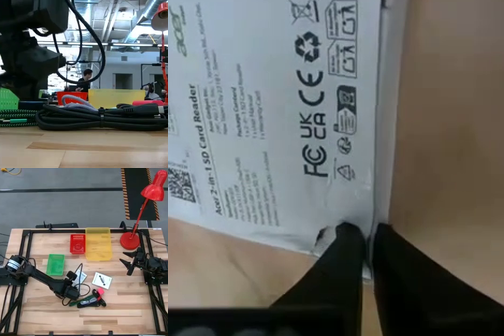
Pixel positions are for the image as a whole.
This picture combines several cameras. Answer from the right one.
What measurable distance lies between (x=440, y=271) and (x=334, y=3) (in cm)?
6.9

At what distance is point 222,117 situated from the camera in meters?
0.113

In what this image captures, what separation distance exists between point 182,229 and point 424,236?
0.122 meters

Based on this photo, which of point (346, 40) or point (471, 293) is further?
point (346, 40)

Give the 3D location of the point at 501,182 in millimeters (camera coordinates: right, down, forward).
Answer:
(44, 4, 92)

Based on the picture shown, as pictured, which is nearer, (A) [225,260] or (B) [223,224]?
(B) [223,224]

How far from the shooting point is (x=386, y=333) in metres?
0.086

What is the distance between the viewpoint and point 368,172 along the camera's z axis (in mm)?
99

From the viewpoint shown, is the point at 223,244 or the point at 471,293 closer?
the point at 471,293

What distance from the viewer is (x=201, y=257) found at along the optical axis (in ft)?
0.573

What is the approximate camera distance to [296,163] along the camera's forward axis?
0.108 m

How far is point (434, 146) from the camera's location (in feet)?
0.315

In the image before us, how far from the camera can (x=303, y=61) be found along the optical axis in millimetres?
95

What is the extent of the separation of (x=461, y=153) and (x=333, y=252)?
43 mm

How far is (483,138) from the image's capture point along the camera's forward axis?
0.089m

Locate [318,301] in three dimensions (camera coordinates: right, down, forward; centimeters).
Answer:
(-0.3, 2.4, 6.1)

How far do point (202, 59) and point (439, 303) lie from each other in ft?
0.309
